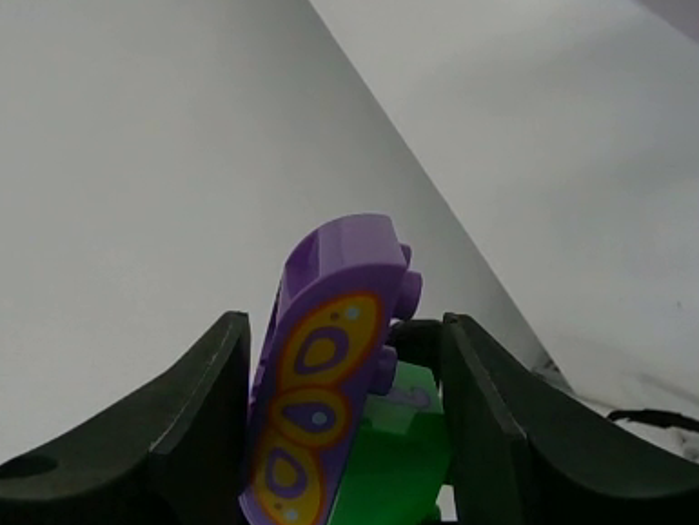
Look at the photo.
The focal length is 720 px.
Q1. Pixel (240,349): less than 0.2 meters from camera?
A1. yep

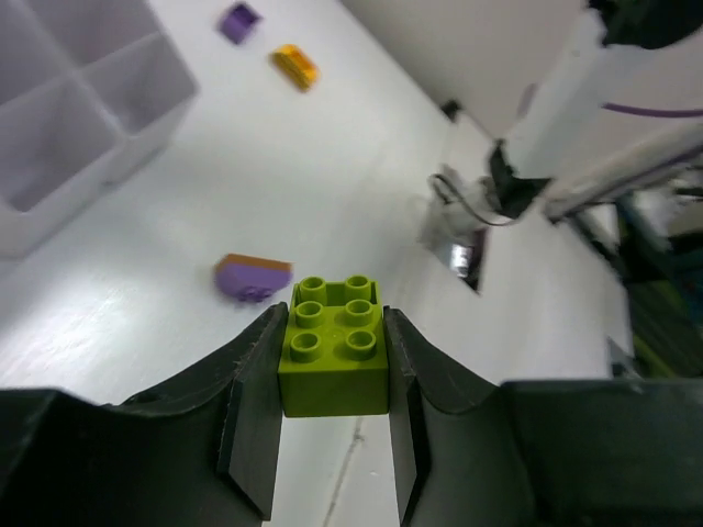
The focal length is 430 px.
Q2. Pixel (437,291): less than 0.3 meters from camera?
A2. nope

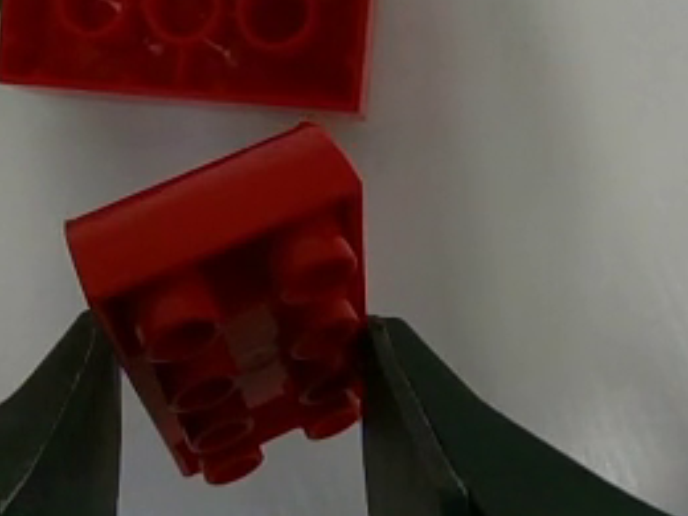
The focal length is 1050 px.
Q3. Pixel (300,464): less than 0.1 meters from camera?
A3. nope

